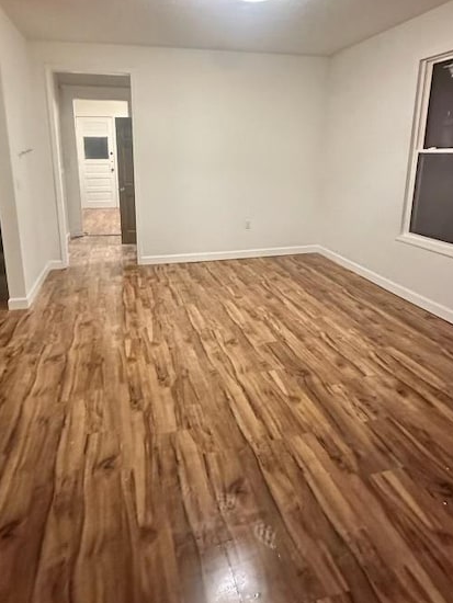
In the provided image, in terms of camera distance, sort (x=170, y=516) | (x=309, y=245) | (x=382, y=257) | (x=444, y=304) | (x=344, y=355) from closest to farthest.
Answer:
(x=170, y=516) < (x=344, y=355) < (x=444, y=304) < (x=382, y=257) < (x=309, y=245)

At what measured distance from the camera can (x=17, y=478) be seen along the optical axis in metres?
1.63

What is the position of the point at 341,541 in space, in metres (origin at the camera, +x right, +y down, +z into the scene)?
(0.39, 0.81, 1.48)

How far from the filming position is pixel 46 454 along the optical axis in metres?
1.75

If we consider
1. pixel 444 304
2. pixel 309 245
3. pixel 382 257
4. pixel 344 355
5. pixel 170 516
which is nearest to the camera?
pixel 170 516

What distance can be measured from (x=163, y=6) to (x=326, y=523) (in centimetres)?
336

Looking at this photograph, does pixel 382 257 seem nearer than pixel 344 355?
No

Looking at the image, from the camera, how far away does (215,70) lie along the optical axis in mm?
3714

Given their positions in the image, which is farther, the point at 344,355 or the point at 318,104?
the point at 318,104

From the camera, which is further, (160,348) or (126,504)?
(160,348)

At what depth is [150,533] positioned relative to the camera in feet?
4.78

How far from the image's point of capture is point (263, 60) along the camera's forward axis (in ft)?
12.5

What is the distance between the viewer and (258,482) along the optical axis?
168 centimetres

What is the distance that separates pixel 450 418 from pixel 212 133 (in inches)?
136

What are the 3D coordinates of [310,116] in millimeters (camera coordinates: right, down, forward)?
(1060, -2352, 4230)

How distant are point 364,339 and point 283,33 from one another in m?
2.94

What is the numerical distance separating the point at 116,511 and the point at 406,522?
1087 mm

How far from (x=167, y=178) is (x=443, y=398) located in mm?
3284

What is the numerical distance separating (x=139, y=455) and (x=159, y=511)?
295mm

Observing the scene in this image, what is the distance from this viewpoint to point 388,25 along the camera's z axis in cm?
302

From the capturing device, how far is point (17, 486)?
159 cm

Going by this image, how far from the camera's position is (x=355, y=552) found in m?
1.45

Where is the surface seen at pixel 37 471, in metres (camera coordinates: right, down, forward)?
(-0.82, 0.71, 1.66)
